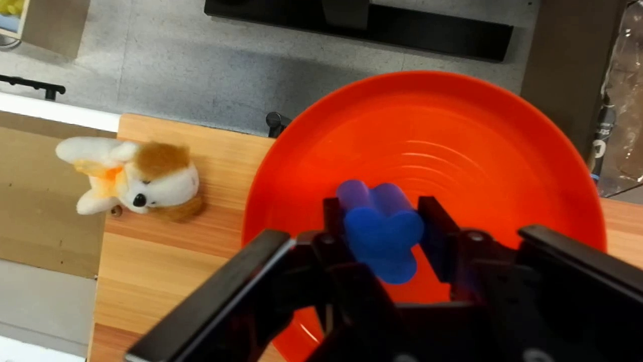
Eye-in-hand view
> What's the distance to the wooden countertop at [161, 272] from the camera position, in cm? Tell me briefly.
Depth: 22.3 cm.
> Could you estimate how far the surface at [147, 52] is from the camera, in cm? Answer in a sentence.
I'd say 76.4 cm.
> Depth reading at the lobed blue block at [384, 236], in cm? Tell me briefly.
15.4 cm, roughly.
> What's the 3D distance the wooden countertop at [161, 272] to the surface at [131, 121], in cm? Answer in a sentence.
It's about 9.3 cm.
> Find the depth of the plush dog at [131, 175]. In cm, please. Tell me briefly.
Depth: 18.9 cm.
> distance camera the orange plate at [497, 161]
In cm, please. Answer in a sentence.
Its depth is about 18.8 cm.
> How far does the surface at [409, 114] lie from the point of view of this shot, in cm? Tell me briefly.
Close to 19.9 cm.
> Has the surface at [238, 238] got more than 10 cm of space between it and the camera?
Yes
